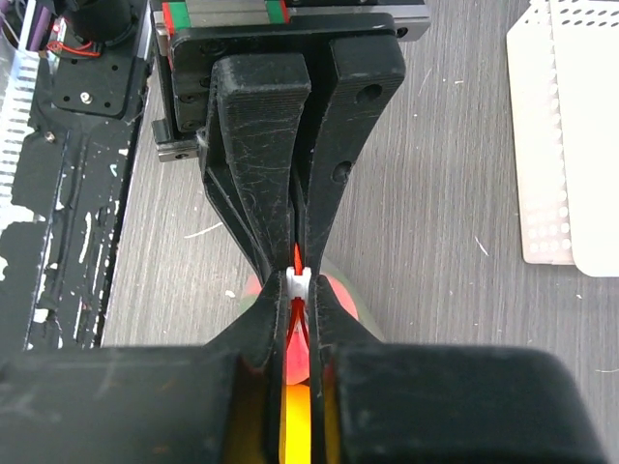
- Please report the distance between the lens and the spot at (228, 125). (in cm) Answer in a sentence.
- The camera depth at the spot at (228, 125) is 9.8 centimetres.
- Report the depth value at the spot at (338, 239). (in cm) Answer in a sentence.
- The spot at (338, 239) lies at roughly 39.5 centimetres from the camera.
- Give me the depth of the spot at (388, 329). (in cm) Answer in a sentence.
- In camera coordinates, the spot at (388, 329) has a depth of 39.0 centimetres.
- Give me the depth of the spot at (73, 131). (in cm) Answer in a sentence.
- The z-distance from the camera to the spot at (73, 131) is 38.0 centimetres.
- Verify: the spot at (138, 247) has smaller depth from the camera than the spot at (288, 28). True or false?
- false
